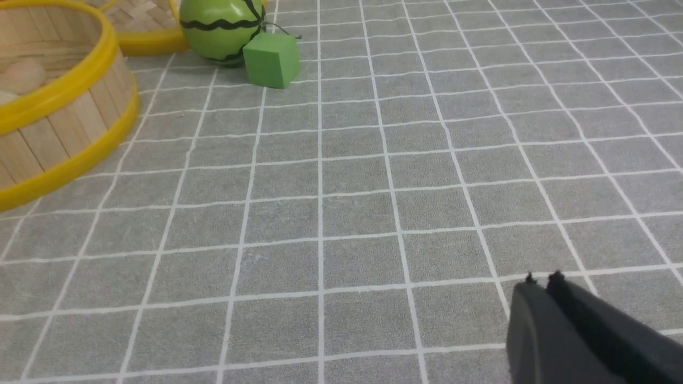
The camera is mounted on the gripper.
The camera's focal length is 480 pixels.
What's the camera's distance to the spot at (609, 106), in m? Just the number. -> 0.373
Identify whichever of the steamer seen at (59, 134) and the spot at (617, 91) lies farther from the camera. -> spot at (617, 91)
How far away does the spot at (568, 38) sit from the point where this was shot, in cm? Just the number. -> 45.9
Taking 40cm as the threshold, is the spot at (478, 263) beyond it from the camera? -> No
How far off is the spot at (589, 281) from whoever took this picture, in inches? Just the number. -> 10.2
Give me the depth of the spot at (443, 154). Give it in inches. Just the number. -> 13.6
